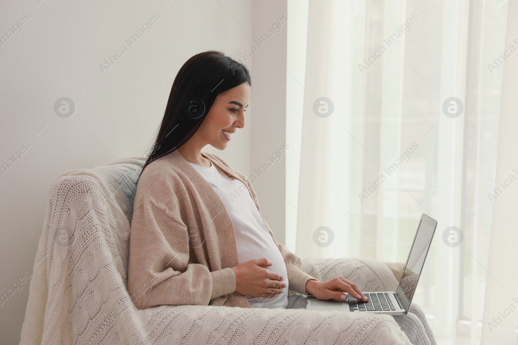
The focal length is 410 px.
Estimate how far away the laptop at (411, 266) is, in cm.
116.8
